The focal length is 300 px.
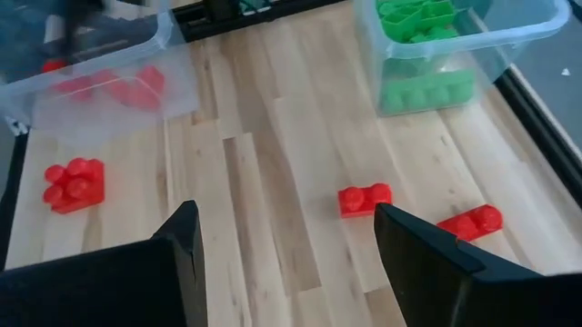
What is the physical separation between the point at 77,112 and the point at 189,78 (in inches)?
6.02

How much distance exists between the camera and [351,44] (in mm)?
488

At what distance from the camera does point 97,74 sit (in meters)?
0.342

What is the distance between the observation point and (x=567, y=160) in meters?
0.359

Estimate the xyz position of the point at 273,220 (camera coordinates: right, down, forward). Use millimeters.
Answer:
(-30, 73, 380)

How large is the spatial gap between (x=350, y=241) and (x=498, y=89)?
1.016 feet

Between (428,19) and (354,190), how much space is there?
0.939ft

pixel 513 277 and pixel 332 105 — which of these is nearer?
pixel 513 277

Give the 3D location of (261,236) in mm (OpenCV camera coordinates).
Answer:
(-45, 92, 373)

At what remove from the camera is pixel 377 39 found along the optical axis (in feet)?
0.963

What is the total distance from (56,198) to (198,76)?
0.269 metres

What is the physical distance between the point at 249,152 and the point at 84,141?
260mm

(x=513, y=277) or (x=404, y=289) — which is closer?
(x=513, y=277)

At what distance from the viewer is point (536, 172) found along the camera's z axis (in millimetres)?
369

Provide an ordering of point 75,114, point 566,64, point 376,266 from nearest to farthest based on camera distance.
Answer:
point 376,266, point 75,114, point 566,64

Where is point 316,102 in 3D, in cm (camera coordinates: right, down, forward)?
(3.0, -9.3, 44.8)

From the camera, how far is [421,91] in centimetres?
39.1

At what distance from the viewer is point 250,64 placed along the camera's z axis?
493mm

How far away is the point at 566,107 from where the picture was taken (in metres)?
0.397

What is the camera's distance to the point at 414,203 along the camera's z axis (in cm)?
37.0

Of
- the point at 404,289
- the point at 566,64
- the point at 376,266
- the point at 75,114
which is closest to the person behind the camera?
the point at 404,289

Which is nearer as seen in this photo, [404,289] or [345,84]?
[404,289]

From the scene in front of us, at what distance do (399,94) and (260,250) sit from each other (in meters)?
0.274
